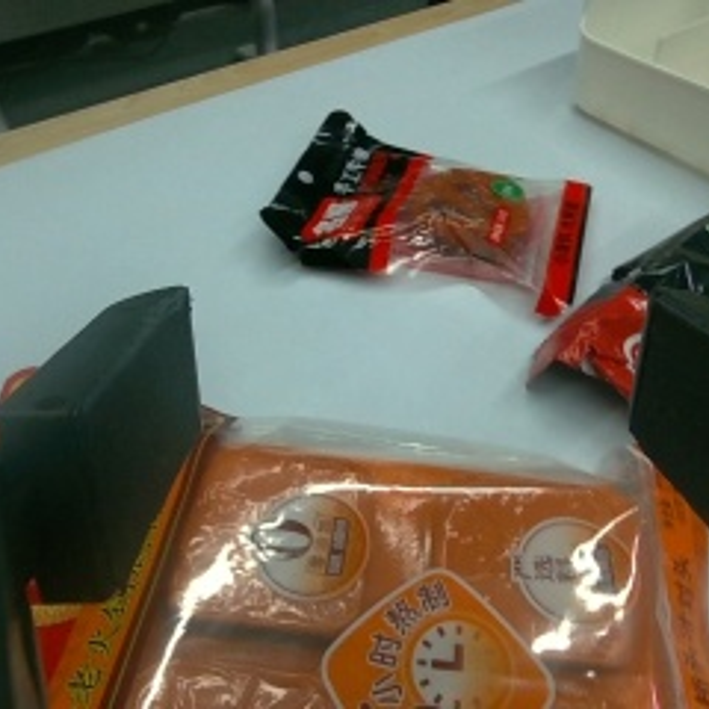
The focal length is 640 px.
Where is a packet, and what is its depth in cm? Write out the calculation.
Location: (379, 208)
Edge pixels: (286, 180), (580, 243)
Size in the image = sqrt((580 - 286)^2 + (243 - 180)^2) = 301 px
Real size ≈ 15.2 cm
Distance from the camera = focal length * real size / size in the image = 640 * 15.2 / 301 = 32.3 cm
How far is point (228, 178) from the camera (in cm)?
36.2
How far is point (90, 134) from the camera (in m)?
0.408
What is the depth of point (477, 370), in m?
0.271
